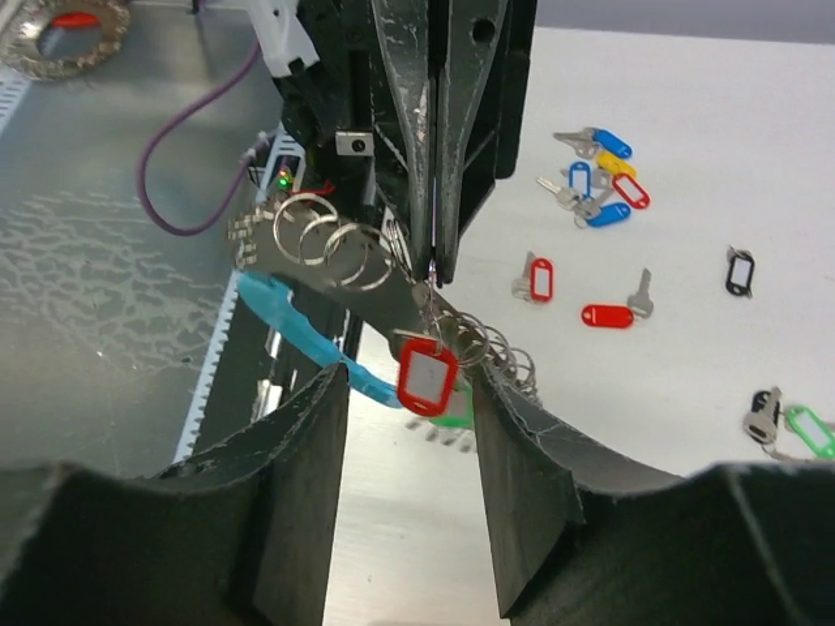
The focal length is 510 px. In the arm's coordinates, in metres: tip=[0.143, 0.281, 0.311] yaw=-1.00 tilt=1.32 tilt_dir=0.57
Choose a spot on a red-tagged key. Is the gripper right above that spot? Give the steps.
Red-tagged key: pixel (427, 376)
Going straight down, the gripper lands at: (413, 393)
Offset right in the picture ≈ 0.005 m
Offset up in the picture ≈ 0.005 m
Picture right, in the arm's axes = (cos(yaw), sin(yaw)) = (cos(-1.00), sin(-1.00)) = (0.540, -0.841)
Picture up, in the arm's axes = (-sin(yaw), cos(yaw)) = (0.841, 0.540)
Move = offset right · picture right + offset up · picture up = 0.005 · (0.540, -0.841) + 0.005 · (0.841, 0.540) = (0.007, -0.002) m
New position = tip + move = (0.143, 0.281) + (0.007, -0.002) = (0.150, 0.279) m
Distance to move = √(0.007² + (-0.002)²) = 0.007 m
Lined up (within 0.02 m)? 0.007 < 0.02, so yes
